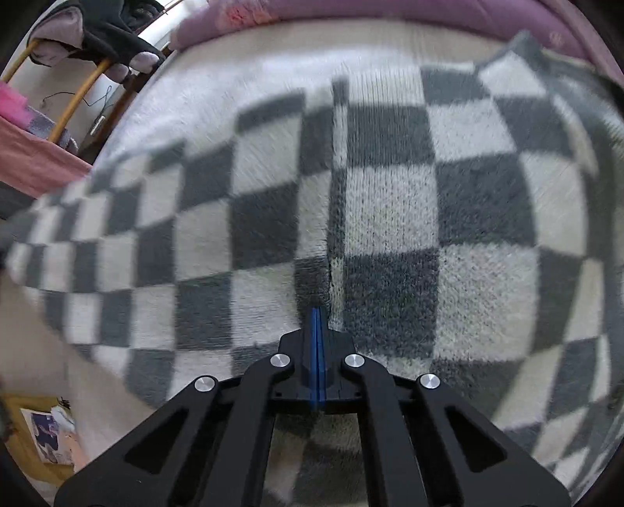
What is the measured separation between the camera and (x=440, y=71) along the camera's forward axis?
0.13 metres

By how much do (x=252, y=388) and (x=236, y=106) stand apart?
0.21 metres

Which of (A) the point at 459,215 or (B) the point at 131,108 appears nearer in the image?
(A) the point at 459,215

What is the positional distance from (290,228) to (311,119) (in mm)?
78

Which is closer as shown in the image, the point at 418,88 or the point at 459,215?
the point at 459,215

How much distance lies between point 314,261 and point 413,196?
0.06m

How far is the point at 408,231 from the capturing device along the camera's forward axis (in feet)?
0.36

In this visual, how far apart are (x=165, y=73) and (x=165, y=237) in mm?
338

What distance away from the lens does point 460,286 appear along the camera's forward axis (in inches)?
3.75

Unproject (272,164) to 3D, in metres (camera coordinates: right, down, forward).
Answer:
(-0.024, -0.054, 0.140)

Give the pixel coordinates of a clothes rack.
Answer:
(78, 89)

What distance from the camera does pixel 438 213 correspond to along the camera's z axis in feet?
0.35

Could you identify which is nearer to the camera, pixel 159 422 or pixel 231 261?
pixel 159 422

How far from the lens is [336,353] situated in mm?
85

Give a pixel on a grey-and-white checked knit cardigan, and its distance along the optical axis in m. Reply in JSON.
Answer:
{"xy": [390, 202], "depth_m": 0.115}

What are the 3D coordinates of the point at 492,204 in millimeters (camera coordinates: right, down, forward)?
(95, -25, 97)

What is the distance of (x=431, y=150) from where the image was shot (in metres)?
0.11

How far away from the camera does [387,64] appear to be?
0.479 feet

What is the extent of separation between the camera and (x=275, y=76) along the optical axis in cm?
17.3
